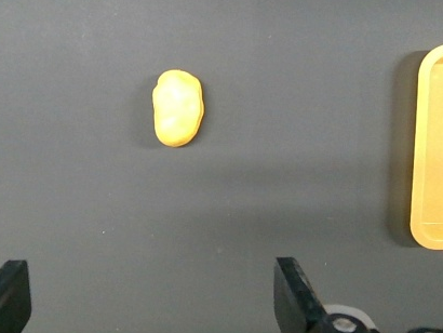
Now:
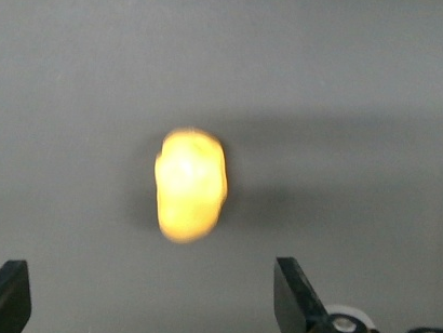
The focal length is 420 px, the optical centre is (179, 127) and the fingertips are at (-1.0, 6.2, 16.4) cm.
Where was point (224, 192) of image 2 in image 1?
[202, 111]
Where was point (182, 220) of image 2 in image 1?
[173, 129]
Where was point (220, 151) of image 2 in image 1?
[199, 84]
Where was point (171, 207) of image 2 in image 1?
[165, 120]
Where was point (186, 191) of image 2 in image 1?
[176, 109]
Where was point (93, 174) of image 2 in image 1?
[107, 105]
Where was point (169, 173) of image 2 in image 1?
[163, 96]
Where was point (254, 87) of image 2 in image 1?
[221, 40]
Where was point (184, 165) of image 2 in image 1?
[173, 91]
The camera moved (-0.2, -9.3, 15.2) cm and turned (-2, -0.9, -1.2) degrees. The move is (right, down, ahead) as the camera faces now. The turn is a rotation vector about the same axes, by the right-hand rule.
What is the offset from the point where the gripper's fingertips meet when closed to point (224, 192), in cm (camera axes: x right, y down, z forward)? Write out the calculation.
Match in image 1: (202, 111)
Lens distortion: small
Corrected for the turn = (202, 111) rotated by (2, 0.9, 1.2) degrees = (209, 97)
Shift in y = 97 - 192 = -95 px
Pixels from centre = 97 - 127 = -30 px
Depth = (focal length · move down - pixels from centre · move ahead) / shift = (420 · (-9.3) - (-30) · 15.2) / (-95) = (-3906 - (-456)) / (-95) = -3450 / (-95) = 36.3 cm
Right of the camera = (x - centre x) · depth / focal length = (224 - 179) · 36.3 / 420 = 3.9 cm
Down from the camera = (y - centre y) · depth / focal length = (192 - 127) · 36.3 / 420 = 5.6 cm
From the fingertips = (right, down, depth) - fingertips = (3.9, 5.6, 36.3) - (-1.0, 6.2, 16.4) = (4.9, -0.6, 19.9) cm
Between the fingers? no
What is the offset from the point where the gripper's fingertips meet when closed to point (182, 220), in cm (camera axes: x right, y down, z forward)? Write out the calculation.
Match in image 1: (173, 129)
Lens distortion: small
Corrected for the turn = (173, 129) rotated by (2, 0.9, 1.2) degrees = (180, 114)
Shift in y = 114 - 220 = -106 px
Pixels from centre = 114 - 127 = -13 px
Depth = (focal length · move down - pixels from centre · move ahead) / shift = (420 · (-9.3) - (-13) · 15.2) / (-106) = (-3906 - (-197.6)) / (-106) = -3708.4 / (-106) = 35.0 cm
Right of the camera = (x - centre x) · depth / focal length = (182 - 179) · 35.0 / 420 = 0.2 cm
Down from the camera = (y - centre y) · depth / focal length = (220 - 127) · 35.0 / 420 = 7.8 cm
From the fingertips = (right, down, depth) - fingertips = (0.2, 7.8, 35.0) - (-1.0, 6.2, 16.4) = (1.2, 1.6, 18.6) cm
Between the fingers? no
